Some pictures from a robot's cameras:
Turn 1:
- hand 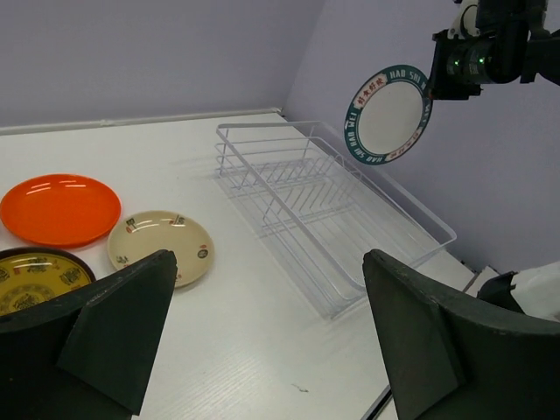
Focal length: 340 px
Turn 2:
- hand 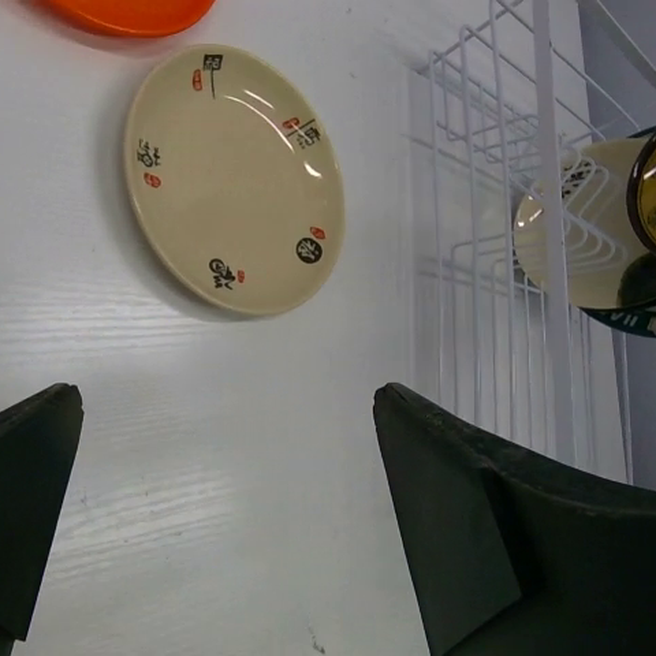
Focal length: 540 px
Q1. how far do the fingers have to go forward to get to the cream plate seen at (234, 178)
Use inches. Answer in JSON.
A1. {"result_in": 7.2}

